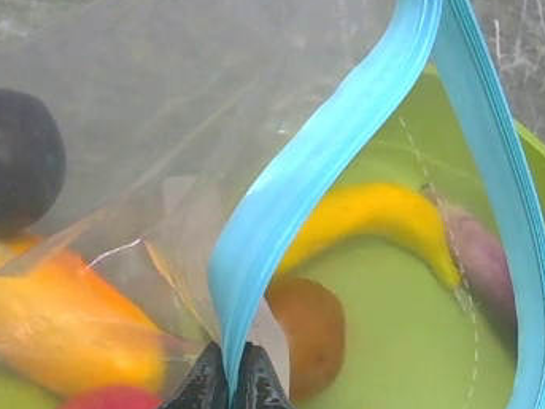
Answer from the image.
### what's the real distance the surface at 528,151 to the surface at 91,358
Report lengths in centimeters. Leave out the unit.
31.2

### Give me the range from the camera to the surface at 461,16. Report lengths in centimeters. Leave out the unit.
15.4

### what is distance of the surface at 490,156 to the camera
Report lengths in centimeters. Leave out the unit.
17.8

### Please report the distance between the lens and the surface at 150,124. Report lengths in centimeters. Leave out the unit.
43.7

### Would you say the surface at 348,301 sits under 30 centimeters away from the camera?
no

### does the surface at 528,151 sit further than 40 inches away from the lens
no

